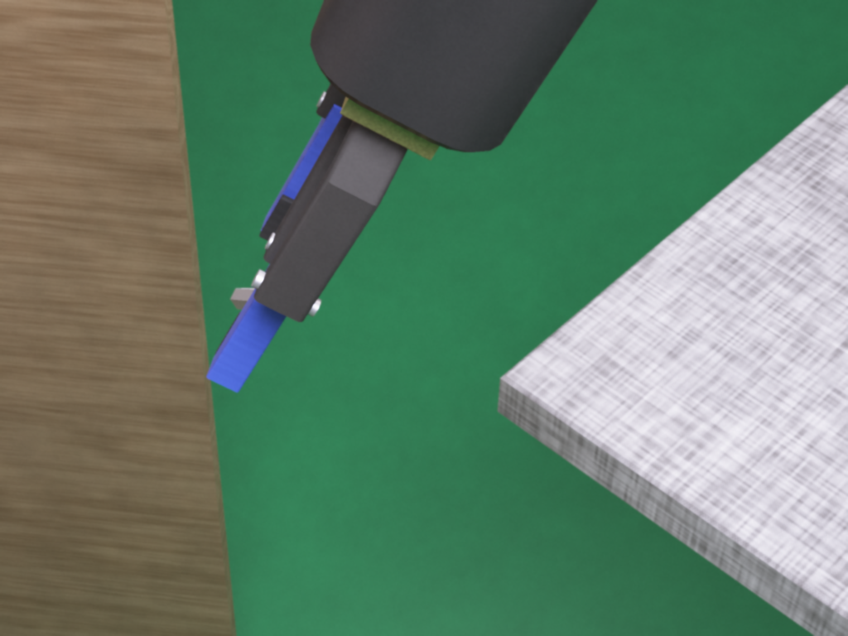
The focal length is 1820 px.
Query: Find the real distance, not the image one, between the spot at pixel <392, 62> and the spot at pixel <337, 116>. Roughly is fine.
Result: 0.11 metres
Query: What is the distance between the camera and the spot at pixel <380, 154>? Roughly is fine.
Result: 0.40 metres
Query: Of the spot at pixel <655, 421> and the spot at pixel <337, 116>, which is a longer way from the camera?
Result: The spot at pixel <655, 421>
